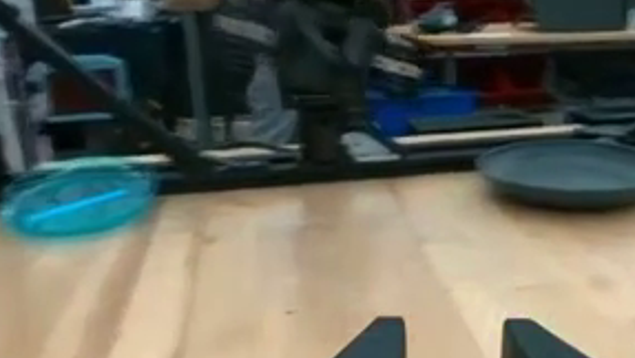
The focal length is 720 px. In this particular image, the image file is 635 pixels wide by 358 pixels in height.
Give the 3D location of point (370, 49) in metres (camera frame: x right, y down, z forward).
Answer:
(0.044, -0.104, 0.585)

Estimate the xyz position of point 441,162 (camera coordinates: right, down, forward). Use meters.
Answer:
(0.145, -0.019, 0.824)

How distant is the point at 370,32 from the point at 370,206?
0.664 ft

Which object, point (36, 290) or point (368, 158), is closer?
point (36, 290)

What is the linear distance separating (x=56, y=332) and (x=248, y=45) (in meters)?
0.26

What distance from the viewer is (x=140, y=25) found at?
2.79 meters

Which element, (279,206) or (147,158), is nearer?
(279,206)

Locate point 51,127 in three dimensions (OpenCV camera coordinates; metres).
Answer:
(-1.011, -0.196, 2.881)

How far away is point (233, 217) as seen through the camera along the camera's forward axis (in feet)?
2.38

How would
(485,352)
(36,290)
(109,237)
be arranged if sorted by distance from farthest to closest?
(109,237)
(36,290)
(485,352)

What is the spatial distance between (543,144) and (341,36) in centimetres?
32.6

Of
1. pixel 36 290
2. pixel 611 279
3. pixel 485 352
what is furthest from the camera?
pixel 36 290

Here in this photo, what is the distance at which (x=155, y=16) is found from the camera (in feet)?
9.33

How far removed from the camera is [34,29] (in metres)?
0.76

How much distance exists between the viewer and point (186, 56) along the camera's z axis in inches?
114.08

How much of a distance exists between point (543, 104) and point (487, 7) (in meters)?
0.62

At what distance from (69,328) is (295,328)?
16.1 centimetres

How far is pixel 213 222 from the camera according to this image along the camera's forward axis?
0.71 metres

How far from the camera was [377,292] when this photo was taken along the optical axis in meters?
0.53

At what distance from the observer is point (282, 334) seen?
1.589ft

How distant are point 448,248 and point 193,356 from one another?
24.3 cm

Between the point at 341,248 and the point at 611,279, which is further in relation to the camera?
the point at 341,248

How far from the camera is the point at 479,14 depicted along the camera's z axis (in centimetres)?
383.8
